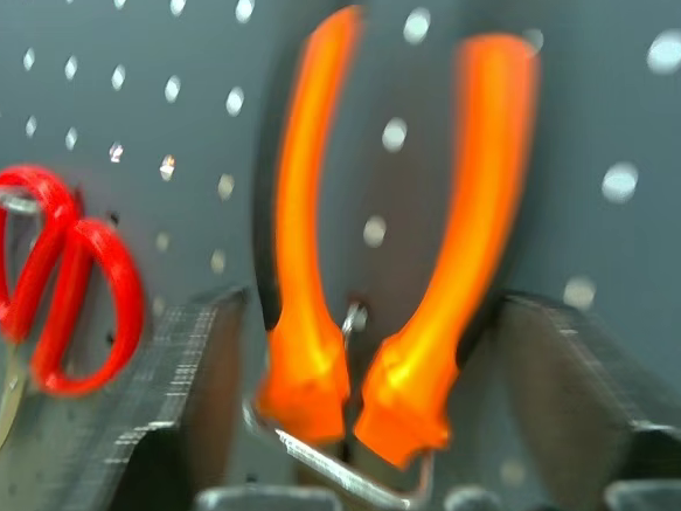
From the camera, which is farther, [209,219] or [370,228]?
[209,219]

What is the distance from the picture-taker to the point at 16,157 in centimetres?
19.2

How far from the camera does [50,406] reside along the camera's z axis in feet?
0.687

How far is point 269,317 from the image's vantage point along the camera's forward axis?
0.324 feet

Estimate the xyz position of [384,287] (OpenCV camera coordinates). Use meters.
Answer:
(0.012, 0.009, 0.126)

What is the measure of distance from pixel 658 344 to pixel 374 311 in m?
0.066

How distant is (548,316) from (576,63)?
58 mm

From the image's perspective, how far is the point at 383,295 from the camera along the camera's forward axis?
126 mm

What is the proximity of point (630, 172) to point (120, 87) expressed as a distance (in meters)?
0.156

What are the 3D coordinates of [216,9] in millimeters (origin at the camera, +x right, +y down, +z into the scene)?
(-37, -73, 134)

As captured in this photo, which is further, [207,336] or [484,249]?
[484,249]

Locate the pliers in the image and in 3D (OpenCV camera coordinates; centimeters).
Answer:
[436,322], at (1.9, 1.3, 9.2)

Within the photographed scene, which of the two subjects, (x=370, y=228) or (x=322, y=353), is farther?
(x=370, y=228)

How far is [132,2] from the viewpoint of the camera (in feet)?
0.485

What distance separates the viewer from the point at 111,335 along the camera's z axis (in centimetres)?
18.3

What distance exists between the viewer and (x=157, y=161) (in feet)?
0.515

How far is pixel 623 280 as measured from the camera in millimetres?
104

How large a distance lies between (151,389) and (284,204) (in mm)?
46
